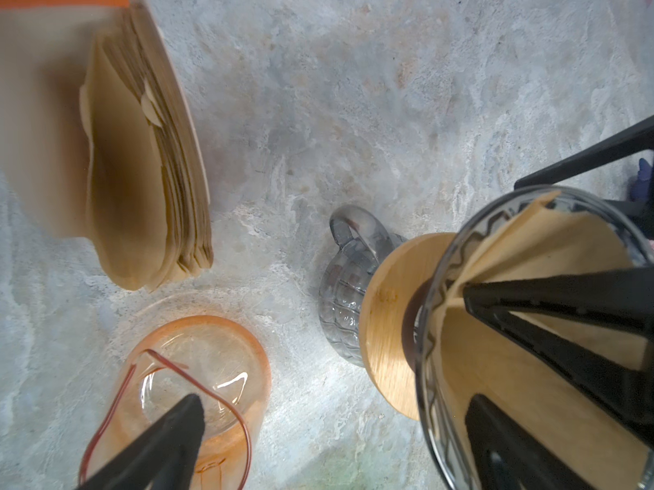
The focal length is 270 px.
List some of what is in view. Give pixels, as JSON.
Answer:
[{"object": "dripper", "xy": [424, 360]}, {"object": "coffee filter", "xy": [547, 254]}]

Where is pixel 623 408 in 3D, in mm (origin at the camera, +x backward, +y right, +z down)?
(-91, 104, 54)

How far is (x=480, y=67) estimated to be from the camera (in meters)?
0.282

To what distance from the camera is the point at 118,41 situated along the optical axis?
0.120 m

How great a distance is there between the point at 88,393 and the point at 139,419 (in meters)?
0.038

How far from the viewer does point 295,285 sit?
238 millimetres

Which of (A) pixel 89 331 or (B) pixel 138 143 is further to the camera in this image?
(A) pixel 89 331

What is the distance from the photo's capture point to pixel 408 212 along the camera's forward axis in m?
0.264

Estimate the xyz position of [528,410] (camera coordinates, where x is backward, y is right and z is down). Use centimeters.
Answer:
(-11.6, 8.9, 6.8)

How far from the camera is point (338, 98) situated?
0.802 ft

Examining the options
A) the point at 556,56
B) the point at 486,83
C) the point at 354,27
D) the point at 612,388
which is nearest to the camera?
the point at 612,388

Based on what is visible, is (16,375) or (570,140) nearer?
(16,375)

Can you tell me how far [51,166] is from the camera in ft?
0.377

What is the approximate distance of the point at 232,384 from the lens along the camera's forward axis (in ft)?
0.741

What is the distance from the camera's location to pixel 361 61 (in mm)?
249

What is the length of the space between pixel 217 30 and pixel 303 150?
10.4cm

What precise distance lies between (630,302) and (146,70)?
0.634ft

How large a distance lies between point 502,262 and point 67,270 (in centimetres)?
27.0
